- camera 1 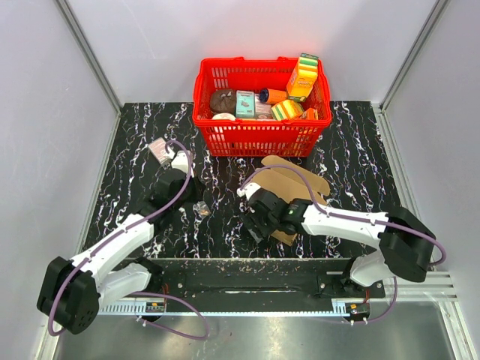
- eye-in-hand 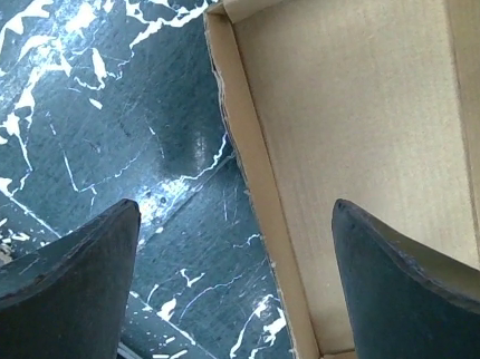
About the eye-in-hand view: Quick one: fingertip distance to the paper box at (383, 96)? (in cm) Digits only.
8.4
